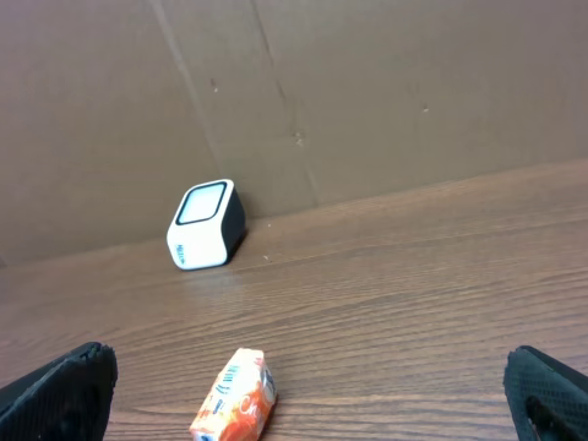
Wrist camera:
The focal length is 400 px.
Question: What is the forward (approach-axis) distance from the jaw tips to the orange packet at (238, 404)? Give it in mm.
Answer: 127

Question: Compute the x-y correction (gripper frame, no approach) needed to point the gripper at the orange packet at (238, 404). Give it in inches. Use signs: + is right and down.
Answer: (-2.2, 6.4)

